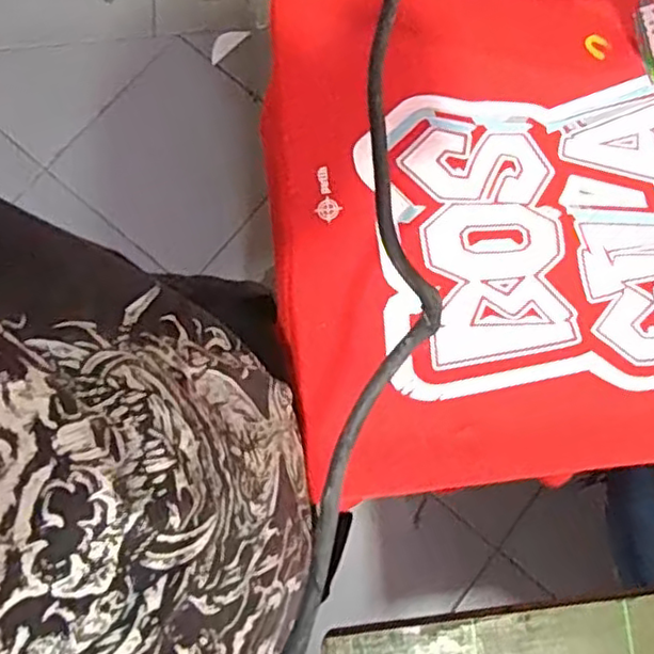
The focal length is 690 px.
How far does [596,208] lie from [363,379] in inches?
8.28

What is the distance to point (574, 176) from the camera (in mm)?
480

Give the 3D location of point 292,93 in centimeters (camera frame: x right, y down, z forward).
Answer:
(-2.2, -18.0, 51.3)

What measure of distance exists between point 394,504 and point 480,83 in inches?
41.69

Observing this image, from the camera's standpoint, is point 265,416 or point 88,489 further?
point 265,416

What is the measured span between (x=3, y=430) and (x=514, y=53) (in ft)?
1.395

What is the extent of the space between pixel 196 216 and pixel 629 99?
1076 mm

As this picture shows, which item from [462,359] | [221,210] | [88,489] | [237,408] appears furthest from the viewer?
[221,210]

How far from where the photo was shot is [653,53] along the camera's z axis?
0.477m

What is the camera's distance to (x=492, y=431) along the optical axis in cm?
47.6

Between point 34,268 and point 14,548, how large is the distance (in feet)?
0.337

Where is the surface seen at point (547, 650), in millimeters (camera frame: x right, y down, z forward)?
(149, 206, 465)

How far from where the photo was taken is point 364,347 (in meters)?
0.494

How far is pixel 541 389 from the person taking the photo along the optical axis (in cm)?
47.4

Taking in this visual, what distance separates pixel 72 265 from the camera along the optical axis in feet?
1.036

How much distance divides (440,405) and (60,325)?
0.264m

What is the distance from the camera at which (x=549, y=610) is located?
0.468 m

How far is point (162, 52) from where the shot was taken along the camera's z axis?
4.968 ft

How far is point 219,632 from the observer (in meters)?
0.340

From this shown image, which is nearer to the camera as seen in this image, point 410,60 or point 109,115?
point 410,60

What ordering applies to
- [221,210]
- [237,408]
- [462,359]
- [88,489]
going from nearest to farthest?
[88,489]
[237,408]
[462,359]
[221,210]

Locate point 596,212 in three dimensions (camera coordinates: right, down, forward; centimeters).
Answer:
(20.1, -8.6, 47.6)

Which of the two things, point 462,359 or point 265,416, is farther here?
point 462,359
